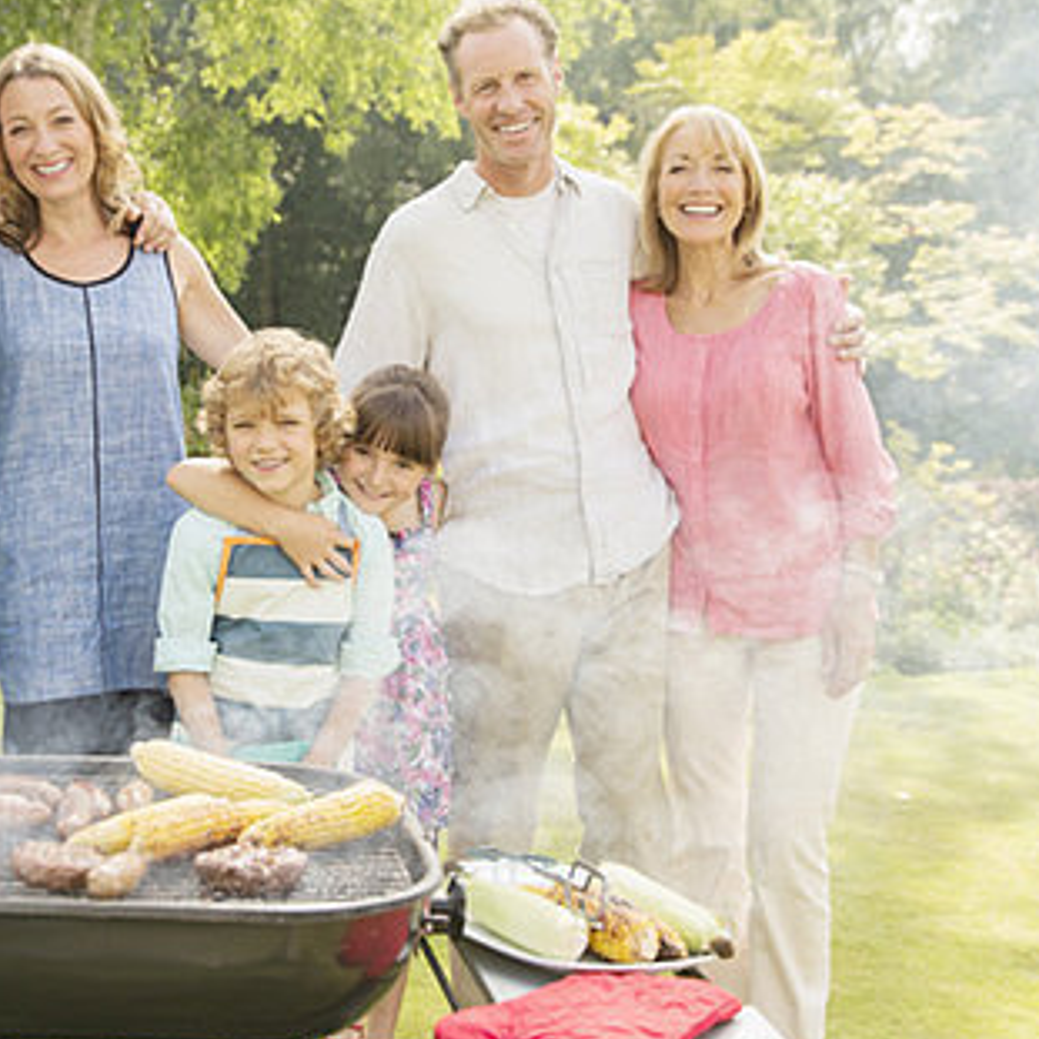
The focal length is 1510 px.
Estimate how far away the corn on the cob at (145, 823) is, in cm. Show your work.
Opposite edges: (70, 844), (224, 798)
Actual span ≈ 21.1 cm
Apparent span = sqrt((224 - 70)^2 + (844 - 798)^2) = 161 px
Distance from the camera = focal length * actual span / apparent span = 1510 * 21.1 / 161 = 197.9 cm
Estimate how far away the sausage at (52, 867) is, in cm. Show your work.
Opposite edges: (14, 850), (95, 868)
Actual span ≈ 10.3 cm
Apparent span = sqrt((95 - 14)^2 + (868 - 850)^2) = 83 px
Distance from the camera = focal length * actual span / apparent span = 1510 * 10.3 / 83 = 187.4 cm
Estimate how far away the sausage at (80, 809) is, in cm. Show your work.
Opposite edges: (57, 809), (114, 809)
Actual span ≈ 8.1 cm
Apparent span = 114 - 57 = 57 px
Distance from the camera = focal length * actual span / apparent span = 1510 * 8.1 / 57 = 214.6 cm
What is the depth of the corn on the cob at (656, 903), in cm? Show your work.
Opposite edges: (605, 862), (727, 953)
Actual span ≈ 23.6 cm
Apparent span = sqrt((727 - 605)^2 + (953 - 862)^2) = 152 px
Distance from the camera = focal length * actual span / apparent span = 1510 * 23.6 / 152 = 234.4 cm
